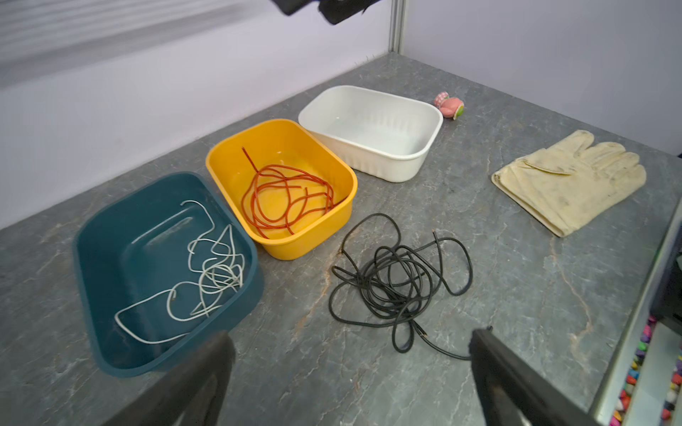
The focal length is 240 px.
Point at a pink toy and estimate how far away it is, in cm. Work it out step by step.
Pixel: (451, 107)
Edge pixels: (438, 94), (459, 115)
Span in the image = sqrt((459 - 438)**2 + (115 - 94)**2) = 30 px
Actual span ~ 6.4 cm
Distance from the camera = focal length * actual span / span in the image = 240 * 6.4 / 30 = 51.2 cm
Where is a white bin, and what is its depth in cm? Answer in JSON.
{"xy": [380, 129], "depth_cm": 51.0}
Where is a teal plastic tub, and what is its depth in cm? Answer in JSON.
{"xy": [131, 243], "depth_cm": 35.9}
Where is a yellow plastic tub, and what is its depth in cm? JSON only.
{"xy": [278, 142], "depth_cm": 46.2}
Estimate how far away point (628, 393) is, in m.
0.239
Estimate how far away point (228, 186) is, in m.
0.417
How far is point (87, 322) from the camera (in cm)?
23.7
